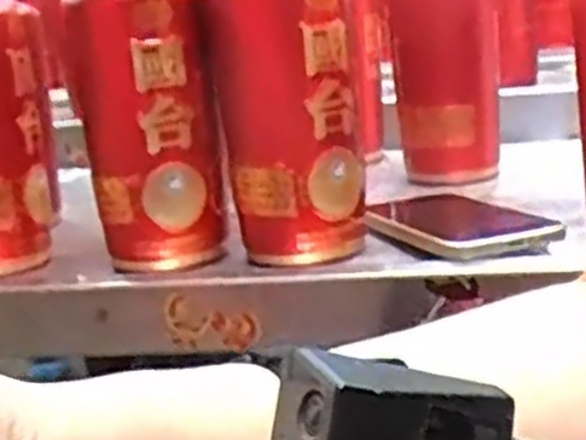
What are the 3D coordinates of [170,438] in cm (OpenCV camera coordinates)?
(-3.3, 5.9, 25.5)

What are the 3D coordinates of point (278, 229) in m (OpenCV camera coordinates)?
(-0.008, 0.005, 0.556)

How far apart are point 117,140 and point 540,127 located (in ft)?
1.693

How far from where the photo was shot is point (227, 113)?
0.574m

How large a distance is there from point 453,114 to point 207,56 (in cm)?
23.6

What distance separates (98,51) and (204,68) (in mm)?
65

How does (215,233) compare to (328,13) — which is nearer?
(328,13)

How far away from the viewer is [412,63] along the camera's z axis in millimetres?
726

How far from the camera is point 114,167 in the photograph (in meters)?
0.587

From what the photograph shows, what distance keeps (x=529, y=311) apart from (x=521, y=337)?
0.014m

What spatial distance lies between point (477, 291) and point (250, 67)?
20.1 centimetres

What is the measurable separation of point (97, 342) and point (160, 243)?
0.069 m

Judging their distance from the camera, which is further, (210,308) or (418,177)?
(418,177)

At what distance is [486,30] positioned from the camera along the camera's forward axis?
72.3cm

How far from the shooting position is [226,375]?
280mm

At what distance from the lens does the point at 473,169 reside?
2.414 feet

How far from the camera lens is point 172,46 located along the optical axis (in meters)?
0.547

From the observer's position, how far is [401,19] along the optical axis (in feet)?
2.388

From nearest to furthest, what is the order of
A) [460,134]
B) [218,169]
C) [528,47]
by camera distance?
[218,169], [460,134], [528,47]

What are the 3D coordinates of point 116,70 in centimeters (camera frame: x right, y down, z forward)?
(-10.6, -9.0, 57.8)

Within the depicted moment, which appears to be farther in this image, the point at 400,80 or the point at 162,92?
the point at 400,80

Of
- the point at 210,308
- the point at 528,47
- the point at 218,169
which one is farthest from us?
the point at 528,47

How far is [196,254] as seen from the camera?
57.2 cm
